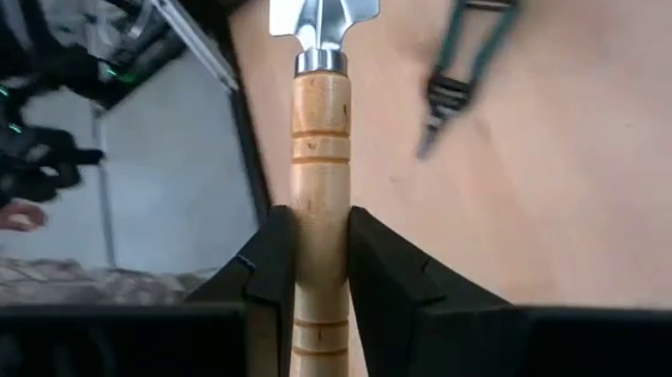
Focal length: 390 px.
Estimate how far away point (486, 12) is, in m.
0.336
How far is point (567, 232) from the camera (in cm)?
28.4
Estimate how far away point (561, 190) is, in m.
0.289
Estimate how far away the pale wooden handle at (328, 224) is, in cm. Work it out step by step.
Actual size ~ 1.2 cm
Edge pixels: (298, 224), (346, 224)
Size in the image = 346 - 298 = 48 px
Distance from the camera = focal length * actual size / size in the image = 390 * 1.2 / 48 = 9.8 cm
